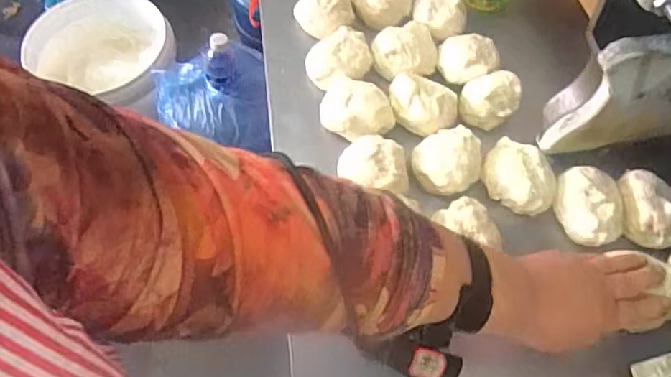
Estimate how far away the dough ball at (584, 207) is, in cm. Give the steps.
Edges: (588, 165), (588, 248)
True size ≈ 8.0 cm
Apparent size = 248 - 165 = 83 px
Focal length ≈ 550 px
Distance from the camera = focal length × true size / apparent size = 550 × 8.0 / 83 = 53.0 cm
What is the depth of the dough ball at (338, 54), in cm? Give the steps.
Edges: (305, 68), (371, 50)
True size ≈ 7.8 cm
Apparent size = √((371 - 305)² + (68 - 50)²) = 68 px
Distance from the camera = focal length × true size / apparent size = 550 × 7.8 / 68 = 63.1 cm
